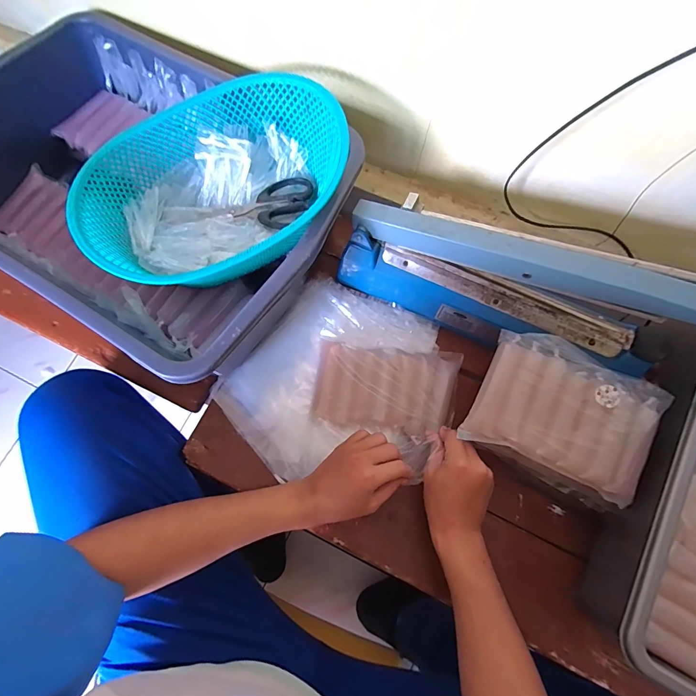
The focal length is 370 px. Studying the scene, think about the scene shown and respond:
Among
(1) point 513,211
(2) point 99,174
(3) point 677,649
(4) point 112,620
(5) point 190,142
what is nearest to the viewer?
(4) point 112,620

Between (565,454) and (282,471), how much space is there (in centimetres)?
32.3

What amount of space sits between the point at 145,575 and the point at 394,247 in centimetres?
44.9

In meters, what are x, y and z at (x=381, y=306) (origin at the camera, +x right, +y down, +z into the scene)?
(0.045, -0.057, 0.540)

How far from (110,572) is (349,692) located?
13.93 inches

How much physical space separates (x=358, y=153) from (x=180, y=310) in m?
0.28

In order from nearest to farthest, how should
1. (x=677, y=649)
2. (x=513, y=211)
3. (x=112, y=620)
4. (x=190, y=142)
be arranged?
(x=112, y=620)
(x=677, y=649)
(x=190, y=142)
(x=513, y=211)

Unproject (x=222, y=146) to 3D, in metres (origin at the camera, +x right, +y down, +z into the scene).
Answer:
(-0.159, -0.250, 0.473)

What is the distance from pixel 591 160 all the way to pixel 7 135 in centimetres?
75.9

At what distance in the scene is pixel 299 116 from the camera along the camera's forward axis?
468mm

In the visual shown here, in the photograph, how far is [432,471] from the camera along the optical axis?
427 millimetres

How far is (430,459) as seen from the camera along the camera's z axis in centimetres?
44.8

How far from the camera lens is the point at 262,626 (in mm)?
424

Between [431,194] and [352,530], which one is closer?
[352,530]

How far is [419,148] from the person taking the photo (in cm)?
51.9

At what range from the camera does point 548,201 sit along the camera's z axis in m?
0.51

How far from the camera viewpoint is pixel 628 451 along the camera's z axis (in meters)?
0.41

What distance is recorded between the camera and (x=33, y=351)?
2.735 feet

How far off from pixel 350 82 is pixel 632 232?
0.40 metres

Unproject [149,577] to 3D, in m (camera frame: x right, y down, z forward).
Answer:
(-0.190, 0.220, 0.328)

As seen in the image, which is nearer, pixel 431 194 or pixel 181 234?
pixel 181 234

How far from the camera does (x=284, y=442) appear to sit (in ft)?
1.54
